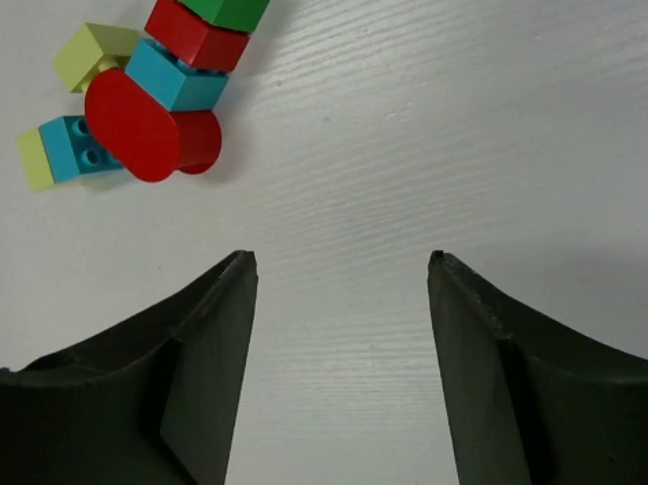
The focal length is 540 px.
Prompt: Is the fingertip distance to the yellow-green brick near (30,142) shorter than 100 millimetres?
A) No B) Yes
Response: A

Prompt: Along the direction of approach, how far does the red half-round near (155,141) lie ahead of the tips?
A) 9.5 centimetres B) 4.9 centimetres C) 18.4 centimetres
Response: A

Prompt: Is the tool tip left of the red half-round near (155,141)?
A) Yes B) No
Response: B

